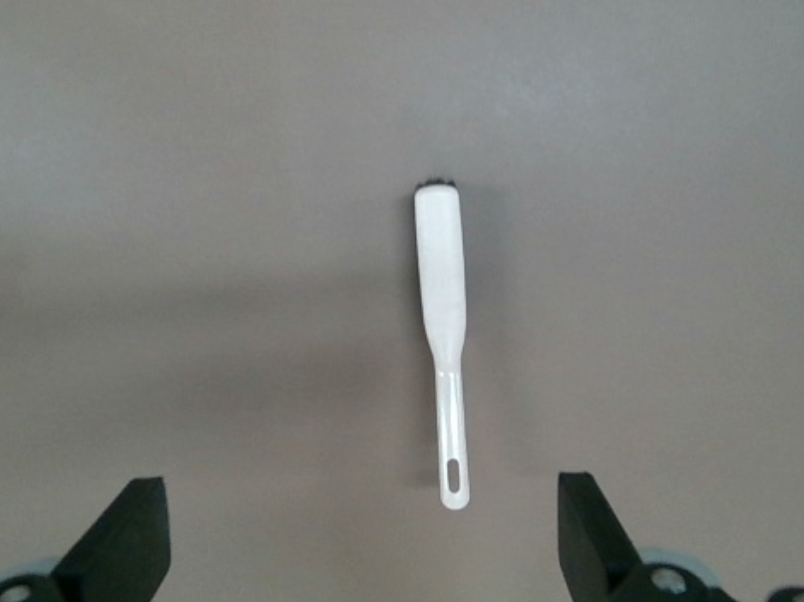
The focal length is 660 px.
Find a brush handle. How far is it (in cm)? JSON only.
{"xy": [449, 386], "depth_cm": 58.4}
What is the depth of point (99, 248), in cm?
62.8
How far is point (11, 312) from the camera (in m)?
0.64
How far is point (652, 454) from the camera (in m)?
0.63
